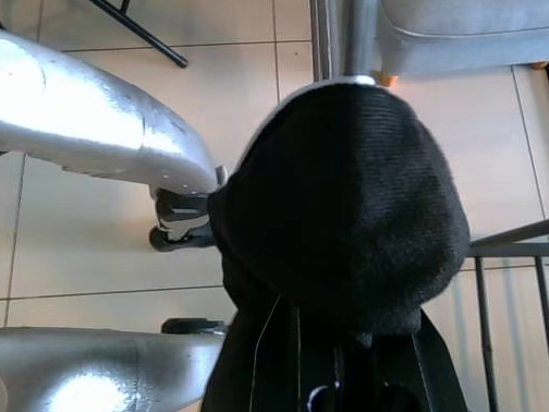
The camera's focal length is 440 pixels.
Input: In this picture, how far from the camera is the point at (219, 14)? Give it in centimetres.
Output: 100.7 cm.
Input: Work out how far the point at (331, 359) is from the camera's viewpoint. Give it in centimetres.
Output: 6.8 cm.
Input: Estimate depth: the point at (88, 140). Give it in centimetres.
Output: 35.2 cm.
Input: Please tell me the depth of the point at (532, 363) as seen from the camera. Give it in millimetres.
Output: 794 mm.
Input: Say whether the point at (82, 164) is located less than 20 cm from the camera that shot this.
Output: Nope.
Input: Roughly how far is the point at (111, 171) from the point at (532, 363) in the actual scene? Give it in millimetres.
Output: 808 mm.
